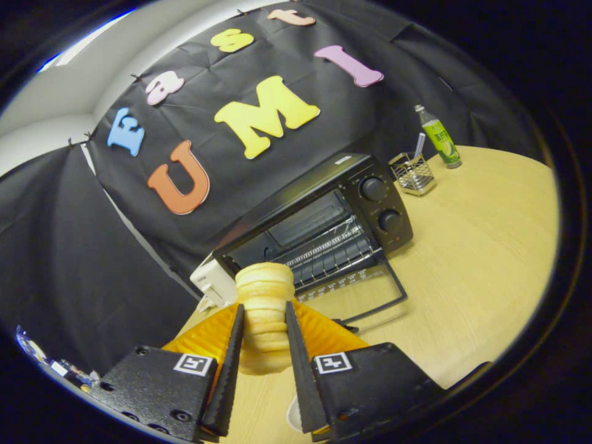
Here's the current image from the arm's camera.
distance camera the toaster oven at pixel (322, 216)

~50.8 cm

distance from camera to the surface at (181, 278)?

~88.3 cm

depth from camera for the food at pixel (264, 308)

~12.6 cm

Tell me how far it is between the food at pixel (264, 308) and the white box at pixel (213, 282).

~32.9 cm

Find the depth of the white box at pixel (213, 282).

~40.0 cm

